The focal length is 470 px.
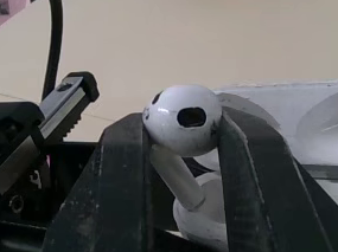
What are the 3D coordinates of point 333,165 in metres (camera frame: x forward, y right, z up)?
(0.105, 0.036, -0.008)

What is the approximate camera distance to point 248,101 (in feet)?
0.370

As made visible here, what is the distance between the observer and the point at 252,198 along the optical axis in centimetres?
7.1

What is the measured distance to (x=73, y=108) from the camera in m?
0.162

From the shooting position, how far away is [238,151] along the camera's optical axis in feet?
0.262

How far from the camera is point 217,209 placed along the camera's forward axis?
0.105 m

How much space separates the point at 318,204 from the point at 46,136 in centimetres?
10.1

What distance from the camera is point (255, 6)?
516 mm

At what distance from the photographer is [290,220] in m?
0.066

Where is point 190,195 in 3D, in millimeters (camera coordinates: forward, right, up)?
(104, 4, -15)

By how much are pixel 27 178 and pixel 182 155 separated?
2.66 inches

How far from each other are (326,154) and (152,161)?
3.9cm

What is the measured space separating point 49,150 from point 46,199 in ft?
0.052

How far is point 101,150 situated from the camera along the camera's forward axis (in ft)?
0.261

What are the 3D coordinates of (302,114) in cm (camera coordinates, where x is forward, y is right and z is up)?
(10.7, 3.0, 0.3)

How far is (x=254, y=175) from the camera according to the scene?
0.072 meters

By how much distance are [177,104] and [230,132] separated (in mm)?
14
